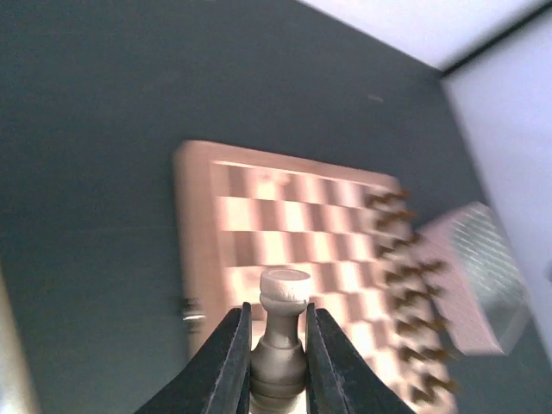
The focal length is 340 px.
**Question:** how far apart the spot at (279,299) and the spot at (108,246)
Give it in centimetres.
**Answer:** approx. 20.4 centimetres

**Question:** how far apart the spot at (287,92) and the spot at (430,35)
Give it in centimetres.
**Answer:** approx. 46.7 centimetres

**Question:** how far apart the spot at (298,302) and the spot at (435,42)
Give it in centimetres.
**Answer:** approx. 81.5 centimetres

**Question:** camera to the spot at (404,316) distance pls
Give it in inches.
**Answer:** approx. 14.8 inches

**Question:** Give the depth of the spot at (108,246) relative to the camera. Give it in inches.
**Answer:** approx. 9.7 inches

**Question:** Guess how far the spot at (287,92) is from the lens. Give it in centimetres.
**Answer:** approx. 42.4 centimetres

